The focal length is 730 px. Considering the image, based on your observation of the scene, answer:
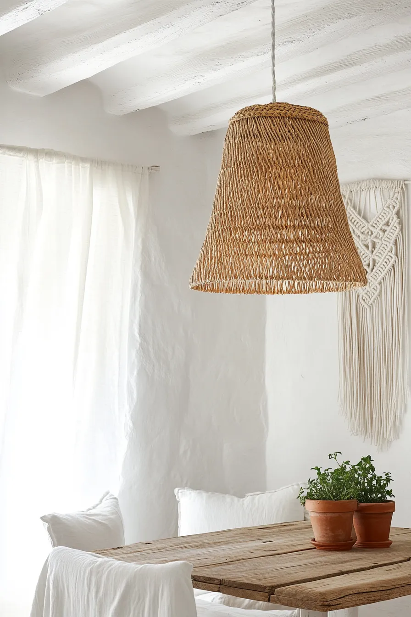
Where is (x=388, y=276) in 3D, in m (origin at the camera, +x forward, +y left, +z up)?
(3.06, -0.77, 0.14)

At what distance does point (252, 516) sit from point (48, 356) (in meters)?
1.05

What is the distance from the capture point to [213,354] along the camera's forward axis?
11.3 ft

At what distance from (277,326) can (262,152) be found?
1.78 m

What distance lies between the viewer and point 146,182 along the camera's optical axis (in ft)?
10.5

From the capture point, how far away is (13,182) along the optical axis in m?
2.78

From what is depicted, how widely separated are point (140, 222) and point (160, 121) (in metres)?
0.52

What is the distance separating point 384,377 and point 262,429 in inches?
30.4

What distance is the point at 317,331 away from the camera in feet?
11.1

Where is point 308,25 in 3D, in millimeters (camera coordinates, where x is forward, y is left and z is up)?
(2393, -339, 930)

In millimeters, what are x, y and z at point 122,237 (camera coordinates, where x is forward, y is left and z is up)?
(3127, 356, 307)

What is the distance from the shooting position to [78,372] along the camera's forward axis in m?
2.97

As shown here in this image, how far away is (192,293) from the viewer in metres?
3.39

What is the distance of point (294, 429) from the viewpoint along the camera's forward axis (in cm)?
345

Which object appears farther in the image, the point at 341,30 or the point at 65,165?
the point at 65,165

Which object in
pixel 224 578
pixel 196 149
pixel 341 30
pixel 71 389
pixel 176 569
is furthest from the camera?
pixel 196 149

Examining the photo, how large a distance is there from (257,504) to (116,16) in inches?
76.2

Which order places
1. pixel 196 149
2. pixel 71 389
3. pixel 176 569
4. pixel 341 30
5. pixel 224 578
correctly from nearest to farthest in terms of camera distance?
pixel 176 569 < pixel 224 578 < pixel 341 30 < pixel 71 389 < pixel 196 149

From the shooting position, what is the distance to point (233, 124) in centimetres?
198

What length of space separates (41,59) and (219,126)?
3.20 feet

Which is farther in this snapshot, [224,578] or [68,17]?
[68,17]

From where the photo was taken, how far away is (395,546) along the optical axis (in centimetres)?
209

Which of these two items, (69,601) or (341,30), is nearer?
(69,601)
